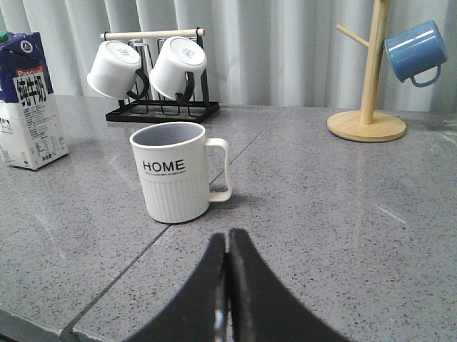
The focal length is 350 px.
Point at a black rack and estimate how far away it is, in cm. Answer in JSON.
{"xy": [150, 110], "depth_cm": 79.9}
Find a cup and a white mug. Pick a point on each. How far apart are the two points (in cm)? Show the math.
Cup: pixel (168, 149), depth ≈ 35.4 cm
White mug: pixel (181, 60), depth ≈ 61.9 cm
Difference in the image plane ≈ 16.8 cm
Depth difference = 61.9 − 35.4 = 26.5 cm
Distance = √(difference in the image plane² + depth difference²) = √(16.8² + 26.5²) = 31.4 cm
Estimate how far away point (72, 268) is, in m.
0.34
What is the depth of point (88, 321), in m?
0.28
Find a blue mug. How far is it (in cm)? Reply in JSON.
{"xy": [415, 51], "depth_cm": 52.6}
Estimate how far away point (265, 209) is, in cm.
41.4
